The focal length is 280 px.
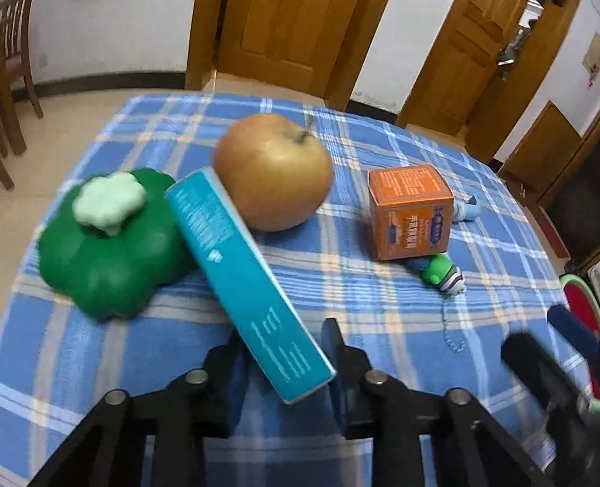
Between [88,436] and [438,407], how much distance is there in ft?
0.32

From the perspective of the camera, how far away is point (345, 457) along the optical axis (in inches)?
3.90

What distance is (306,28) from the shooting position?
1347 mm

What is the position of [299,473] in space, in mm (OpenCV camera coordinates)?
(1, 100, 91)

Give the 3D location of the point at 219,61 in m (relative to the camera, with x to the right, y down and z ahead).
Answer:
(-0.537, -1.256, 1.567)

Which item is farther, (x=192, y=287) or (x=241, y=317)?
(x=192, y=287)

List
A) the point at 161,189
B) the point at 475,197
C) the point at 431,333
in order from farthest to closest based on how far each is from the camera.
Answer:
1. the point at 475,197
2. the point at 431,333
3. the point at 161,189

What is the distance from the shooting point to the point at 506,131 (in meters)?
1.64

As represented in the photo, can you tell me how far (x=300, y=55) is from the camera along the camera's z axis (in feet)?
4.92

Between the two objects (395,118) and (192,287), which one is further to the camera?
(395,118)

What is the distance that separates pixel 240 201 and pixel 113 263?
0.07 m

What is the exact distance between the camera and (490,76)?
1.61 m

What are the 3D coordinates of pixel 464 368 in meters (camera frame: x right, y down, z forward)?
(0.106, 0.079, 0.143)

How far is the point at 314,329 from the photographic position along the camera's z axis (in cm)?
13.7

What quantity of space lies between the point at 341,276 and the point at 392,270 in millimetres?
39

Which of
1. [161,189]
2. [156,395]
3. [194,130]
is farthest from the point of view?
[194,130]

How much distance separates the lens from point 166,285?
129 mm

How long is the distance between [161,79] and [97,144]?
157.3 cm

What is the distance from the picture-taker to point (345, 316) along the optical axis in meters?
0.15

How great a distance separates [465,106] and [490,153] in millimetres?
448

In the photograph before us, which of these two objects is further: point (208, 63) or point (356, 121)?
point (208, 63)

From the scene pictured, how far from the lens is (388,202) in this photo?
147 millimetres

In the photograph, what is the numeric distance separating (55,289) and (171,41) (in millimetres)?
1651
